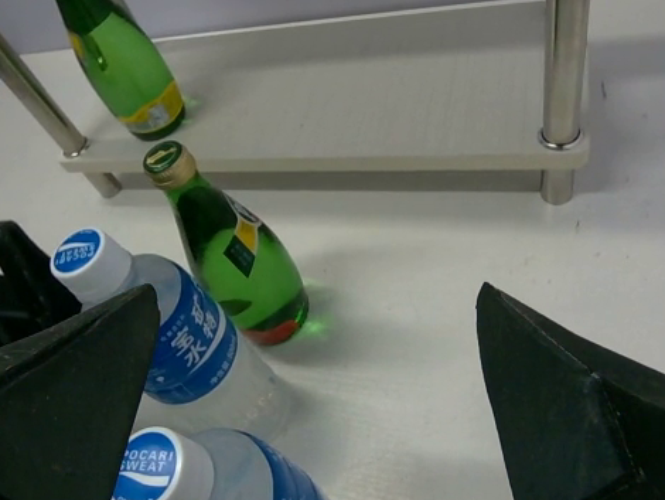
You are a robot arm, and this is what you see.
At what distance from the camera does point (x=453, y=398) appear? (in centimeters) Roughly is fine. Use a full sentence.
The camera is separated from point (x=453, y=398) by 38cm.
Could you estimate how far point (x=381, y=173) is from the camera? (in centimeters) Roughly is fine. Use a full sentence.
Point (x=381, y=173) sits 52cm from the camera.
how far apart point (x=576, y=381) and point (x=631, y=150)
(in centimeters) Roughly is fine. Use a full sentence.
A straight line from point (x=576, y=381) to point (x=631, y=150) would be 44cm long.
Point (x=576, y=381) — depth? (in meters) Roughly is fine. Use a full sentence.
The z-distance from the camera to point (x=576, y=381) is 0.09m.
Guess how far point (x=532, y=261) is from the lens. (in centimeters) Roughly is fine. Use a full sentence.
From the lens, point (x=532, y=261) is about 42cm away.
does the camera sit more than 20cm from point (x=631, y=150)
yes
